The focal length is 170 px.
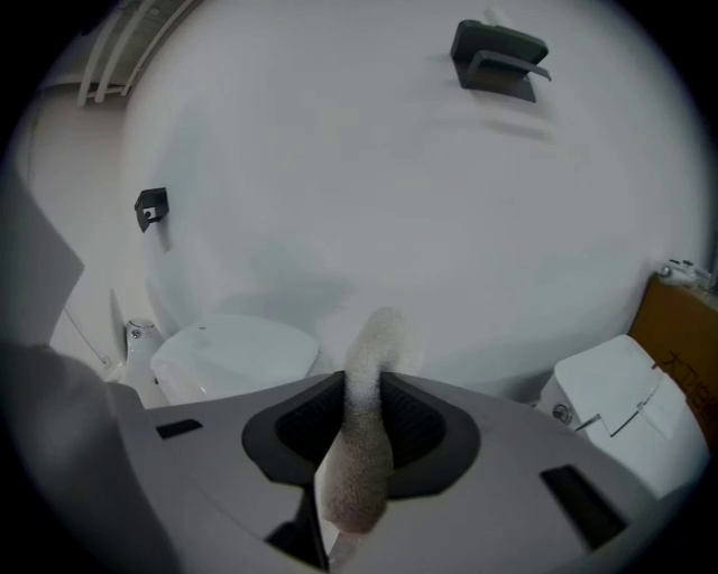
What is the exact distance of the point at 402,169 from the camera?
29.7cm

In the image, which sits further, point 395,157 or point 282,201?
point 282,201

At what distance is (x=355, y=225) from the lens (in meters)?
0.358

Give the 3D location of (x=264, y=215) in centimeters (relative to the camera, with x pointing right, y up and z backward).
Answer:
(-24.9, 18.8, -38.4)

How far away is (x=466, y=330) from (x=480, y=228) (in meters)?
0.260

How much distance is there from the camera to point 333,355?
513 millimetres

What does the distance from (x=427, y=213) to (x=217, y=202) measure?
0.594 meters

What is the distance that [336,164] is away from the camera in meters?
0.313

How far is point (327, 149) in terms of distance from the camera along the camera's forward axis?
0.303 meters

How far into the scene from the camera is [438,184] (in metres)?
0.295

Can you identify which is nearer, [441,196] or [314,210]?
[441,196]

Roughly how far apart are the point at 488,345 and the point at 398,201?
0.463 metres

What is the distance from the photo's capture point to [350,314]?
0.443 m

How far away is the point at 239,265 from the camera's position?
457 millimetres

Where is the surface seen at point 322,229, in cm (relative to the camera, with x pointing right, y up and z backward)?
(-8.7, 13.6, -37.3)

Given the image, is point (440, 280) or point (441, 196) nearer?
point (441, 196)

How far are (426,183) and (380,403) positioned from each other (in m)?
0.372
